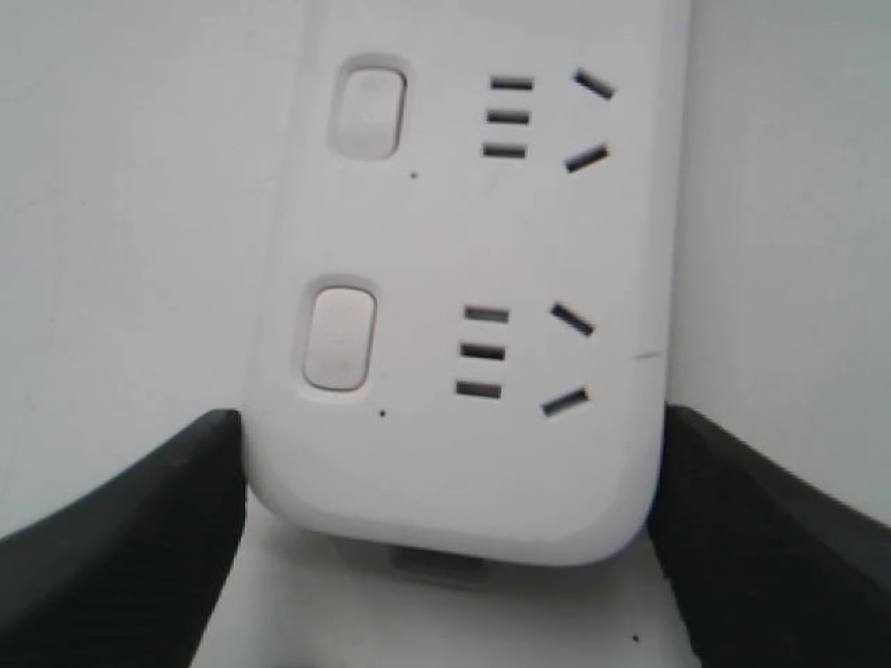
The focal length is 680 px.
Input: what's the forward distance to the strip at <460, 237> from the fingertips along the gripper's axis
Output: 0.8 centimetres
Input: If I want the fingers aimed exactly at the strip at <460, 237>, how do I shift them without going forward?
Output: 0.1 centimetres to the right; 4.3 centimetres up
